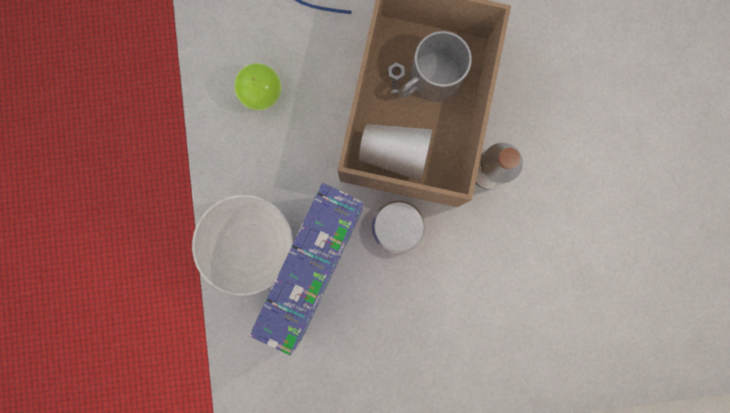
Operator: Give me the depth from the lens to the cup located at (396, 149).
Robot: ~838mm
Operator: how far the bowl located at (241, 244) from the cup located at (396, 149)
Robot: ~301mm
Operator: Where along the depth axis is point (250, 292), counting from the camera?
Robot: ~869mm
